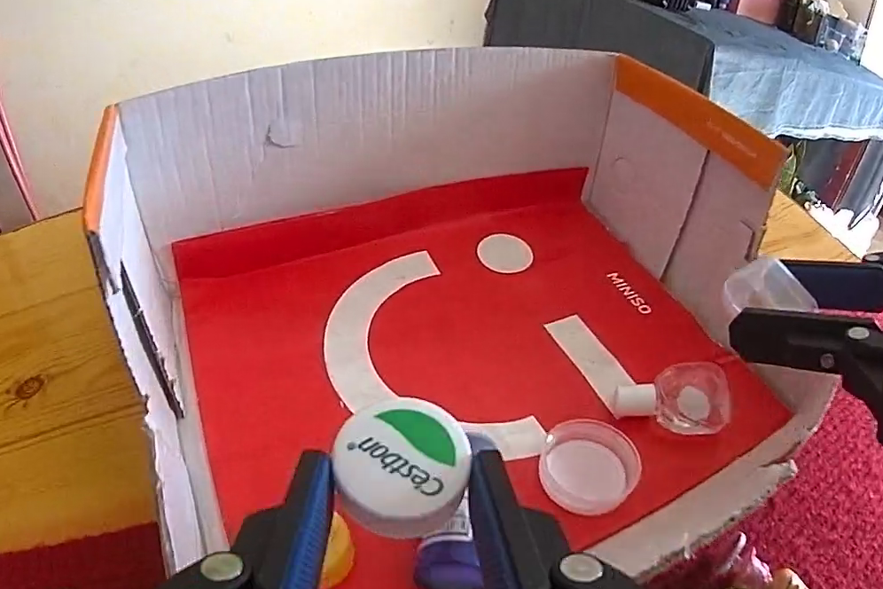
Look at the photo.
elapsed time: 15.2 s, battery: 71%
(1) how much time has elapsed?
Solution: 15.2 s
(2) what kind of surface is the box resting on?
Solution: it's sitting on a wooden table.
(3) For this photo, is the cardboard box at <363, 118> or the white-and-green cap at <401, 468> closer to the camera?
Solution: the white-and-green cap
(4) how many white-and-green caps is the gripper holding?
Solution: there's one.
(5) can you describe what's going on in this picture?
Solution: a gripper is holding a round bottle cap over an open box lined with a red miniso bag, with a small clear bottle and a few other little items inside and another gripper at the right.
